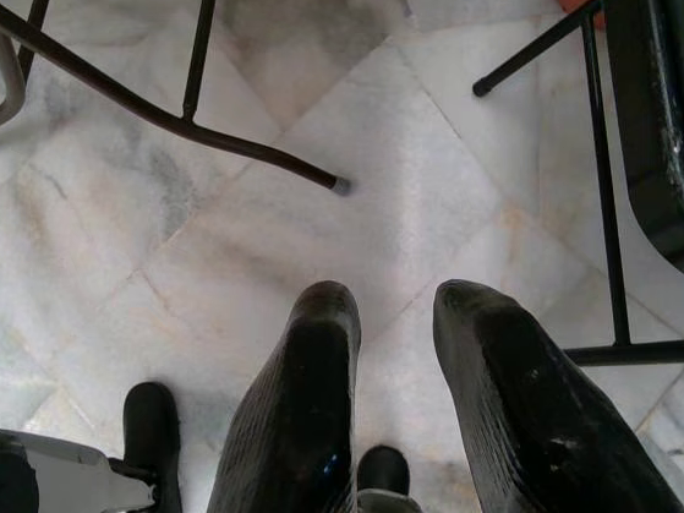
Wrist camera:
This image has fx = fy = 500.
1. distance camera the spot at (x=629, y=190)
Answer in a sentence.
The spot at (x=629, y=190) is at a depth of 32.4 cm.
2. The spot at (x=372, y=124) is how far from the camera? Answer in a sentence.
In this image, the depth of the spot at (x=372, y=124) is roughly 78.4 cm.
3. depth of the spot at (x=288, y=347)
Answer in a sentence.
The camera is separated from the spot at (x=288, y=347) by 7.1 cm.
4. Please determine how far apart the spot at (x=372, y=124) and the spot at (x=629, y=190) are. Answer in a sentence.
The straight-line distance between the spot at (x=372, y=124) and the spot at (x=629, y=190) is 50.9 cm.
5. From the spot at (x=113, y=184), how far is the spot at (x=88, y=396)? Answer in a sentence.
The real-world distance between the spot at (x=113, y=184) and the spot at (x=88, y=396) is approximately 32.6 cm.
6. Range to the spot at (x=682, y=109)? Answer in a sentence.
The camera sees the spot at (x=682, y=109) at a depth of 29.2 cm.
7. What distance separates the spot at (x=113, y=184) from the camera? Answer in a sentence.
The spot at (x=113, y=184) sits 78.4 cm from the camera.
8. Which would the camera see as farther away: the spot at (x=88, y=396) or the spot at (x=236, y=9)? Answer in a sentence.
Seen from the camera, of the spot at (x=88, y=396) and the spot at (x=236, y=9) the further one is the spot at (x=236, y=9).
